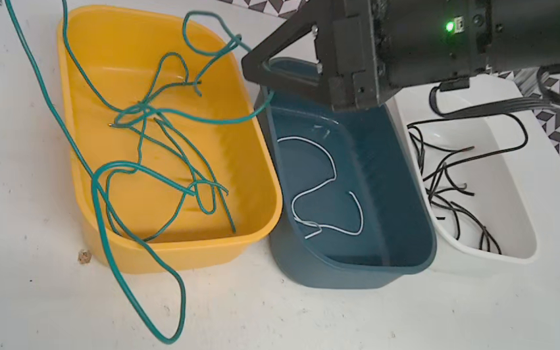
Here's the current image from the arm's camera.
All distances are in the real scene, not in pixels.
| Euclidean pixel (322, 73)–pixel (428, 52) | 0.060m |
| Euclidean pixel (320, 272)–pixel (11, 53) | 0.367m |
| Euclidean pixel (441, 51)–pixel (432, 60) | 0.007m |
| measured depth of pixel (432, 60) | 0.254m |
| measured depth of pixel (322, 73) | 0.274m |
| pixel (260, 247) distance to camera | 0.430m |
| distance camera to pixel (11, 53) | 0.443m |
